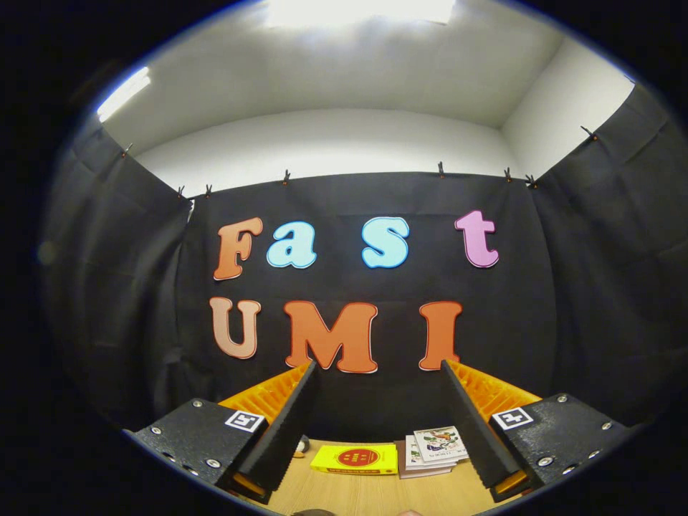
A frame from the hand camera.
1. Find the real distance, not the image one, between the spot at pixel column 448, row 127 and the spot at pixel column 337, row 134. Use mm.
1091 millimetres.
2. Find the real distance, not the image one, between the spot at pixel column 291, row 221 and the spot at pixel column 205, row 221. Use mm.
649 millimetres.
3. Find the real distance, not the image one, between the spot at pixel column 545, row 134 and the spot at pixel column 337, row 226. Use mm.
2147 millimetres.
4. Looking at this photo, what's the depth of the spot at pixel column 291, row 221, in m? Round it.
1.14 metres.
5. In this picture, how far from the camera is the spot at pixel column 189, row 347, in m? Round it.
1.05 metres.
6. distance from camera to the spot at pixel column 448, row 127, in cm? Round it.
181 centimetres.
